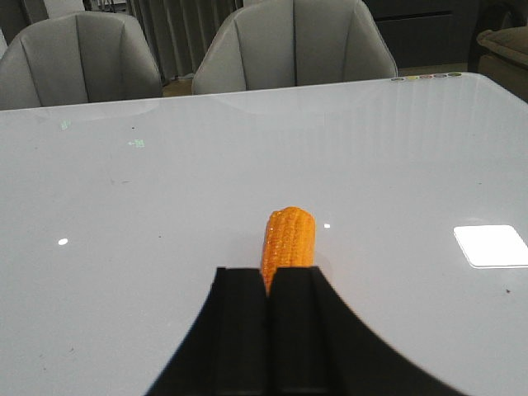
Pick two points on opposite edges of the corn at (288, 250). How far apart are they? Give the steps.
Actual span ≈ 4.6 cm
Opposite edges: (262, 248), (314, 253)
Span in the image = √((314 - 262)² + (253 - 248)²) = 52 px
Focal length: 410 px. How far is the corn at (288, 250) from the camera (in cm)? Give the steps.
Distance = focal length · actual span / span in the image = 410 · 4.6 / 52 = 36.3 cm
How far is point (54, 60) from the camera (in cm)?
117.1
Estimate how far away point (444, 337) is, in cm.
29.7
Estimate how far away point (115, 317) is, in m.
0.347
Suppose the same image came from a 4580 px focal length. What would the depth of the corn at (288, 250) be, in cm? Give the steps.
Distance = focal length · actual span / span in the image = 4580 · 4.6 / 52 = 405.2 cm
